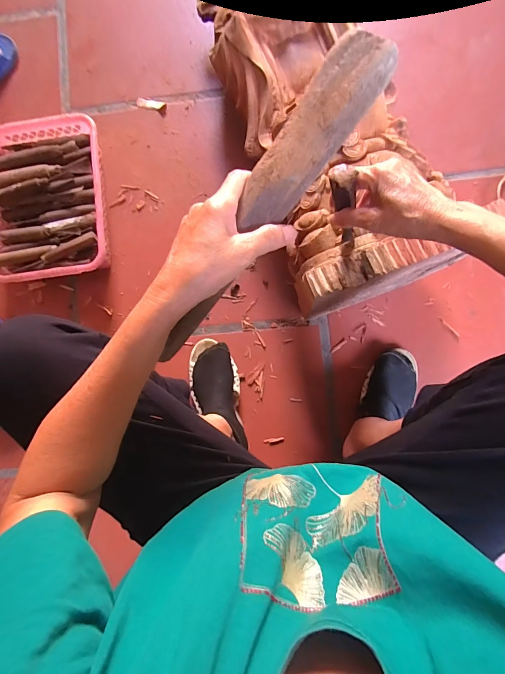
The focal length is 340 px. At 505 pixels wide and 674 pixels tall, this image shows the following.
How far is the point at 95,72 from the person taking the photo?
773mm

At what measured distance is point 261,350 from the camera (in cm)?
68.9

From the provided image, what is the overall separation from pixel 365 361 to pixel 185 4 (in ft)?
2.831

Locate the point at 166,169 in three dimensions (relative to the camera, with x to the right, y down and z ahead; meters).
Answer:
(-0.184, -0.356, 0.728)

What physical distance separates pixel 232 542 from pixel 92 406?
6.01 inches

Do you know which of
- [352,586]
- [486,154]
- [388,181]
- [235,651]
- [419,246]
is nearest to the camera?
[235,651]

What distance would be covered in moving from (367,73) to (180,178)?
530 millimetres

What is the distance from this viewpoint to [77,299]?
712mm

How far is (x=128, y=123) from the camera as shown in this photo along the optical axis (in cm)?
74.9

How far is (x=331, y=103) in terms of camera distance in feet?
0.913

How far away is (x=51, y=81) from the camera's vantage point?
2.593ft

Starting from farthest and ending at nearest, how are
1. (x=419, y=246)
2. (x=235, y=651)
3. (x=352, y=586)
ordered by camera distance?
(x=419, y=246) > (x=352, y=586) > (x=235, y=651)

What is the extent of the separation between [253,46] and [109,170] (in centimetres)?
38.1

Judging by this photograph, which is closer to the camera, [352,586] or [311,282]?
[352,586]

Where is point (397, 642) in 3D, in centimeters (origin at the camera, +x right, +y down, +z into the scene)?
(8.4, 17.7, 19.8)

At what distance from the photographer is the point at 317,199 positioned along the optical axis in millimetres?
518

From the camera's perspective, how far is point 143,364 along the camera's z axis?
0.295m

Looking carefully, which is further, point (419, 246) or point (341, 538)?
point (419, 246)

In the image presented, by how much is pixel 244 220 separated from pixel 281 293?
40.5cm

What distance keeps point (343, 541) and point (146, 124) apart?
84.3cm

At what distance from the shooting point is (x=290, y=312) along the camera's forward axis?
70.1 cm

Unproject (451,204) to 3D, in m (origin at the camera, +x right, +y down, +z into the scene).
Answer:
(0.188, -0.124, 0.322)

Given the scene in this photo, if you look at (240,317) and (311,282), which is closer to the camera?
(311,282)
